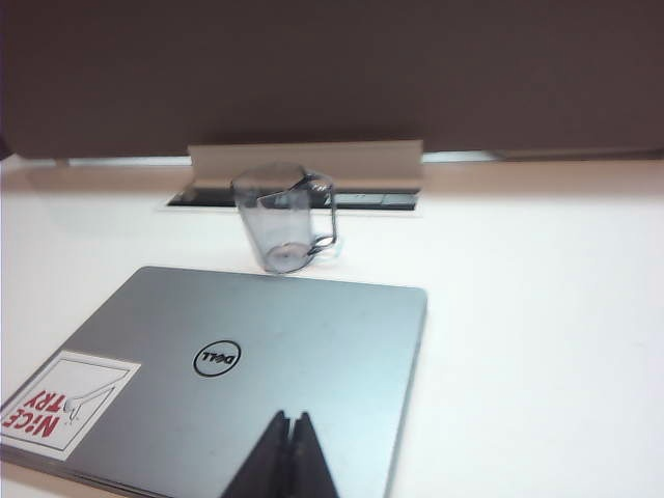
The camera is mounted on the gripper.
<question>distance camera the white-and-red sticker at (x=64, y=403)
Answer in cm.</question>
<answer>38.1 cm</answer>
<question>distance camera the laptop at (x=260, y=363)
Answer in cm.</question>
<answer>38.7 cm</answer>
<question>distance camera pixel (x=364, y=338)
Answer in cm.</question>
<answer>39.3 cm</answer>
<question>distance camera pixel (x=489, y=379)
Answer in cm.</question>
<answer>36.7 cm</answer>
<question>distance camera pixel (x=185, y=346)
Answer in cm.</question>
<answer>41.6 cm</answer>
